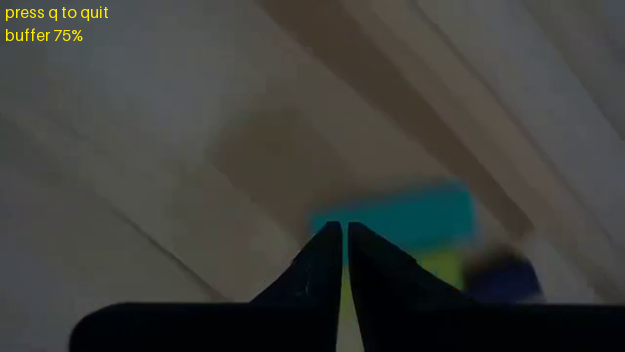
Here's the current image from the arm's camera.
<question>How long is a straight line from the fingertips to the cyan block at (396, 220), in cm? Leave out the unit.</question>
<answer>5.4</answer>
